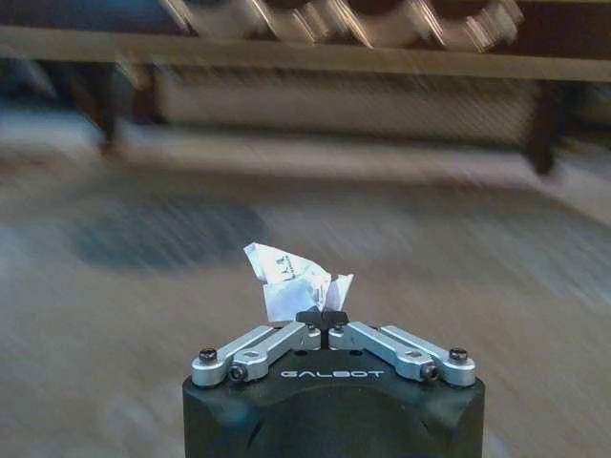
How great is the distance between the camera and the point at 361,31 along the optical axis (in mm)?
594

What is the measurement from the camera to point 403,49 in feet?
1.986
